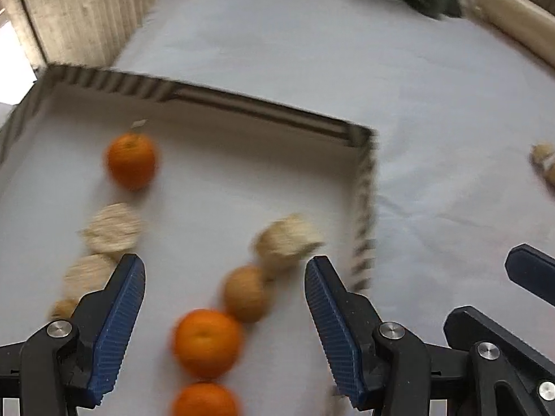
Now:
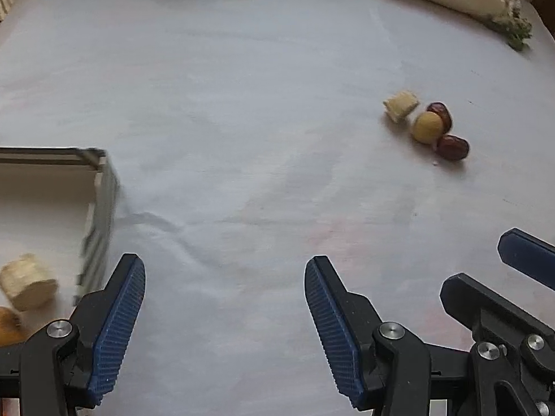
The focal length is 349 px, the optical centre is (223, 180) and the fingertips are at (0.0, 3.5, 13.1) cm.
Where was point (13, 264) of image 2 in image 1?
[286, 220]
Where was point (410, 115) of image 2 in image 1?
[545, 160]
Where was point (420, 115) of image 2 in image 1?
[554, 162]
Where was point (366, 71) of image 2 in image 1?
[515, 114]
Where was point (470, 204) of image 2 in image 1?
out of view
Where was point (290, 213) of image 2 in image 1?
[479, 219]
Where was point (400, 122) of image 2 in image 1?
[539, 164]
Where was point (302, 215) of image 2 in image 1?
[485, 222]
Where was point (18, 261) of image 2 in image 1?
[289, 218]
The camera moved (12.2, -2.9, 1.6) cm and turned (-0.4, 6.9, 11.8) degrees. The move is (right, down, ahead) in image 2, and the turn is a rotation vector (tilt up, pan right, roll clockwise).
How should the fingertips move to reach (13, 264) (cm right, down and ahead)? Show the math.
Match in image 1: (286, 220)
Lens distortion: too large to triangulate
Depth by eye: about 15.3 cm
Right of the camera: about -10.8 cm
Down from the camera: about 4.3 cm
From the fingertips = (right, down, depth) - fingertips = (-10.8, 4.3, 15.3) - (0.0, 3.5, 13.1) = (-10.8, 0.8, 2.2) cm
Would the fingertips close on that exact spot? no
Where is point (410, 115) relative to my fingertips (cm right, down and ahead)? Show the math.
Match in image 1: (545, 160)
Lens distortion: too large to triangulate
Depth by eye: about 25.2 cm
Right of the camera: about 15.2 cm
Down from the camera: about -5.3 cm
From the fingertips = (right, down, depth) - fingertips = (15.2, -5.3, 25.2) - (0.0, 3.5, 13.1) = (15.2, -8.8, 12.1) cm
Would the fingertips close on that exact spot? no
